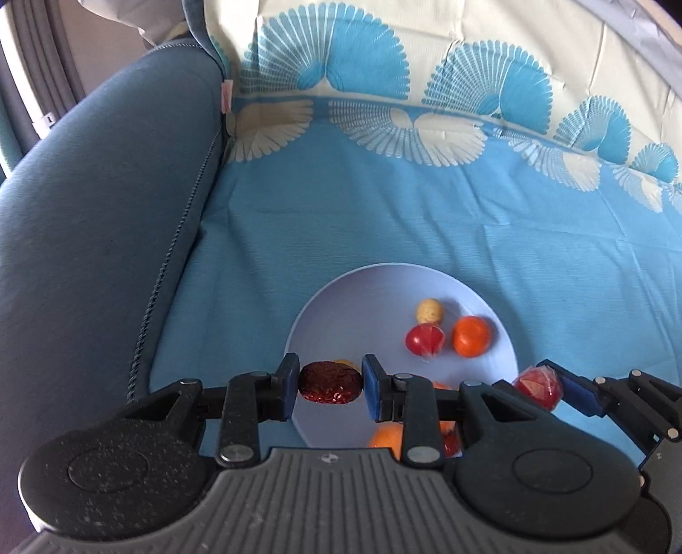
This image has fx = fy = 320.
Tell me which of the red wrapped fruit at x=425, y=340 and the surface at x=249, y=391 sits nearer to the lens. surface at x=249, y=391
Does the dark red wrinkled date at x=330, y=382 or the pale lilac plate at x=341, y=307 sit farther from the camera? pale lilac plate
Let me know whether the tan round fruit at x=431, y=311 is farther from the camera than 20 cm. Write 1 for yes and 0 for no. 1
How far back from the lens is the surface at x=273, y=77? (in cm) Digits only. 40.7
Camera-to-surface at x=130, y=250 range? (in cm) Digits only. 21.7
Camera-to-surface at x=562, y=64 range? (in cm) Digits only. 35.7
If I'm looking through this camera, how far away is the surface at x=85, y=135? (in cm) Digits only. 19.8
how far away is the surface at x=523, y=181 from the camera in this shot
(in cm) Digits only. 41.1
